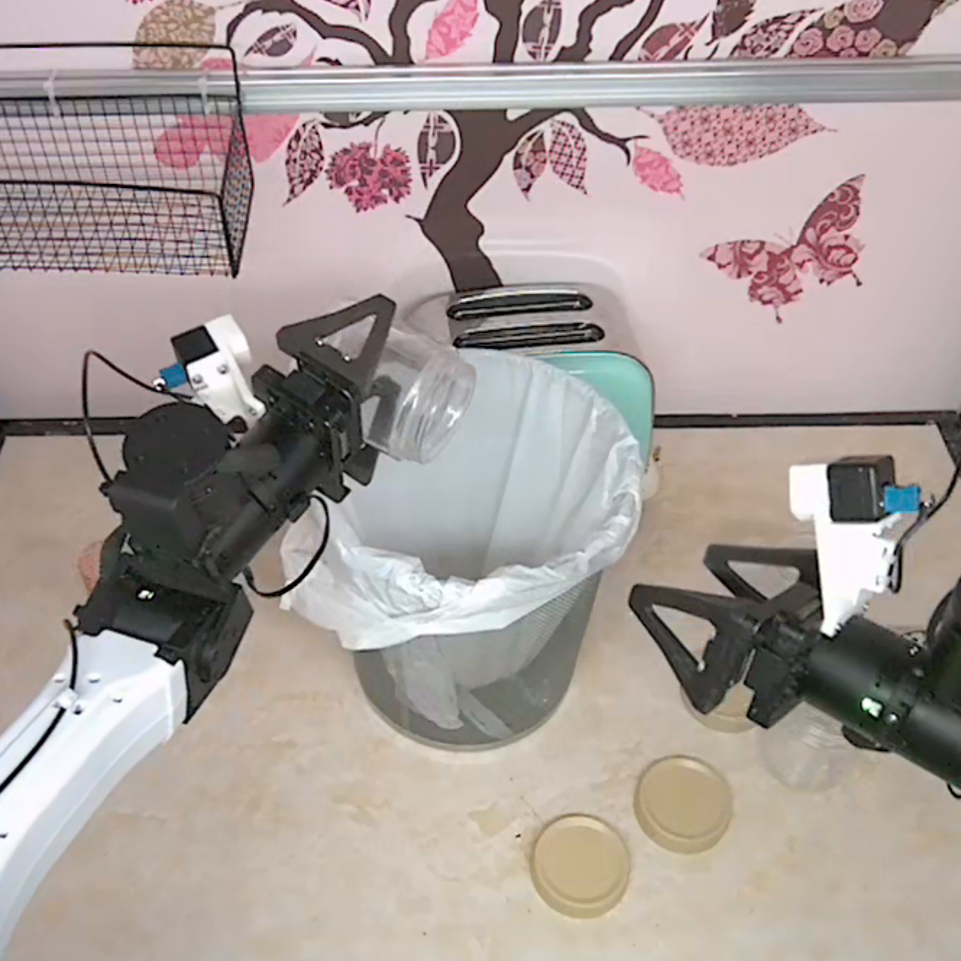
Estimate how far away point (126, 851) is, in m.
0.914
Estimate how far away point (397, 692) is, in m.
0.911
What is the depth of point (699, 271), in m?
1.147
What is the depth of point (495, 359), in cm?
90.0
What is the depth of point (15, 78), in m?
0.923
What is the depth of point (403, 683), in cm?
90.2
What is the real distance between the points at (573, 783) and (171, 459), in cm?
53.9
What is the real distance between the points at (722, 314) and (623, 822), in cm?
58.1
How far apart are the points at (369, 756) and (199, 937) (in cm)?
20.9
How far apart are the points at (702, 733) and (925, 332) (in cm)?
57.3
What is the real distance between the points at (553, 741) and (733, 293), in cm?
54.0
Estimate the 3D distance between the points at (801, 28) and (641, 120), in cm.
15.7
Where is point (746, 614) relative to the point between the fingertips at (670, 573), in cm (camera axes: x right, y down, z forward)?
1.7, 1.6, -10.0
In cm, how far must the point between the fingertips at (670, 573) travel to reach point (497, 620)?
16.0
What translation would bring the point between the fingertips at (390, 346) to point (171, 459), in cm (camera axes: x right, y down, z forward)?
-11.0, 8.8, -16.0
